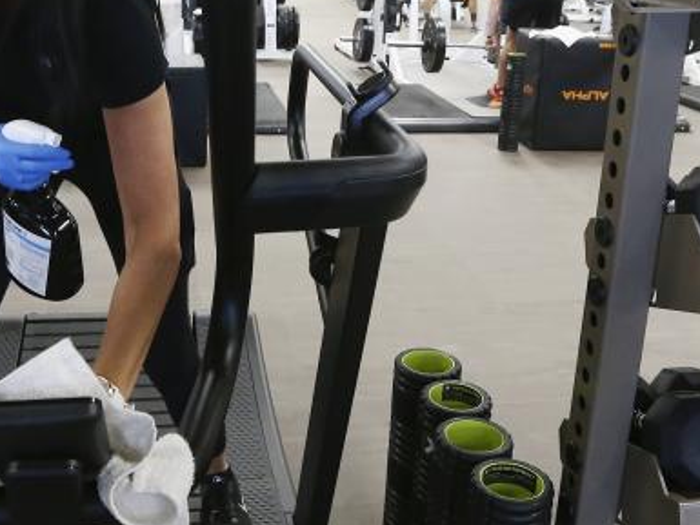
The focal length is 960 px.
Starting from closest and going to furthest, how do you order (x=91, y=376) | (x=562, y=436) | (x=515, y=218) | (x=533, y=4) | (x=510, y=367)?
(x=91, y=376)
(x=562, y=436)
(x=510, y=367)
(x=515, y=218)
(x=533, y=4)

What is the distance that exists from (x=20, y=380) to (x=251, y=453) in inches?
57.5

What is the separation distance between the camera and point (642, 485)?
5.07 feet

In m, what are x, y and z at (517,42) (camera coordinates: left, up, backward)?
(-1.14, 1.52, -6.76)

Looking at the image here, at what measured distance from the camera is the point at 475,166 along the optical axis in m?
5.88

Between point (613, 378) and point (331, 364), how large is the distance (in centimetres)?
53

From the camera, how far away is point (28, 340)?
9.17 feet

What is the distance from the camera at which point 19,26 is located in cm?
125

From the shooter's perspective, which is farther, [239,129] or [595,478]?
[595,478]

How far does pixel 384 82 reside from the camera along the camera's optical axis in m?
1.47

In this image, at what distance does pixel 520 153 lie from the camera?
6.24 meters

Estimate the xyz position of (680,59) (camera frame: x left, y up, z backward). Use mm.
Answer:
(-447, 279, -1359)

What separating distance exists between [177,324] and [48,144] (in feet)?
2.05

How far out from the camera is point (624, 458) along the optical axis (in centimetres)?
157

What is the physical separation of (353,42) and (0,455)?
834 cm

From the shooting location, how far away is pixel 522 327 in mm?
3589

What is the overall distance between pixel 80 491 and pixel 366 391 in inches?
83.8

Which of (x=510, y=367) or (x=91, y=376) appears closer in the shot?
(x=91, y=376)

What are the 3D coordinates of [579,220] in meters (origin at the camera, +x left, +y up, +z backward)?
(-1.13, 0.21, -4.94)

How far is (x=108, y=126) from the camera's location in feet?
4.29

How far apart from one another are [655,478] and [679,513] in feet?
0.20

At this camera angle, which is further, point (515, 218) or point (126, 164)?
point (515, 218)

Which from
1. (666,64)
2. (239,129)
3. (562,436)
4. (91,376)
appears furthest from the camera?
(562,436)
